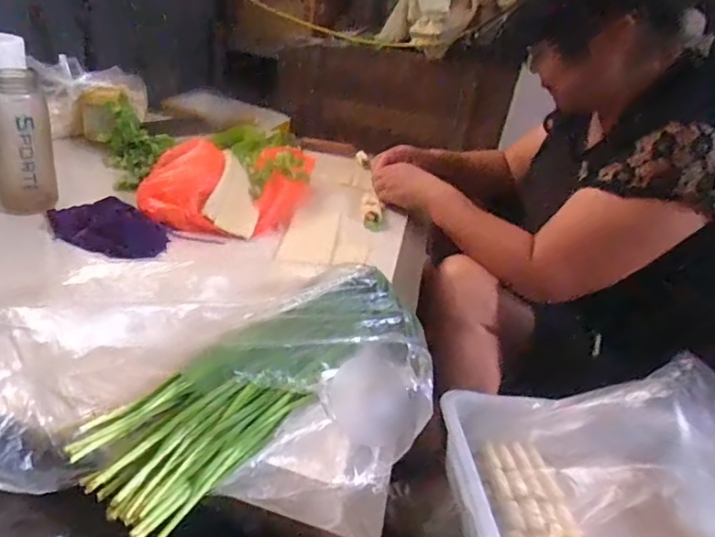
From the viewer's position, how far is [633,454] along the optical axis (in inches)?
25.91

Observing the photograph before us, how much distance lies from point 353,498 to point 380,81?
1.33 metres

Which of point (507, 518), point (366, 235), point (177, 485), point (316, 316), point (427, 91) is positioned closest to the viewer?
point (177, 485)

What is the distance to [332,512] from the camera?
1.369ft

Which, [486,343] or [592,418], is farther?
[486,343]

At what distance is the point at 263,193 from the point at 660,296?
54.9 centimetres

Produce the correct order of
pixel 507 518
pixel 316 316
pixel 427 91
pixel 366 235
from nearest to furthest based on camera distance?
pixel 316 316, pixel 507 518, pixel 366 235, pixel 427 91

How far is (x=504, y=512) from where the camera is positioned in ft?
2.16

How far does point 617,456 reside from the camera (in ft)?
2.20

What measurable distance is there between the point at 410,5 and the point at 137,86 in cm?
85.2

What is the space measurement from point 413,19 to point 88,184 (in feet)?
3.49

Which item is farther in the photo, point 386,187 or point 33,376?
point 386,187

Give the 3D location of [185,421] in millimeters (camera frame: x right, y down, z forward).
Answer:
(-139, 123, 420)

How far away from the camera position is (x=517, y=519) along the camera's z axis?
64.7 centimetres

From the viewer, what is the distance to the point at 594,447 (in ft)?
2.25

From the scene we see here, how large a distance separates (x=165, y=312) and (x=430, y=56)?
118.7 centimetres

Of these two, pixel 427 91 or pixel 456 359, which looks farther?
pixel 427 91

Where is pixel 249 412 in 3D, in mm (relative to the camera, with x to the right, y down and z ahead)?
(-91, 121, 443)

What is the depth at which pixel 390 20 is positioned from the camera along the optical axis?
4.891ft

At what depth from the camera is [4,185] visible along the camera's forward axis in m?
0.65

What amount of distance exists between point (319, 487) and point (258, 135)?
0.76 m

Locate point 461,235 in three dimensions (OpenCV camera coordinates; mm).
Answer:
(160, -54, 834)

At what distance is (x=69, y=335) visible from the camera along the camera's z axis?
0.41 meters
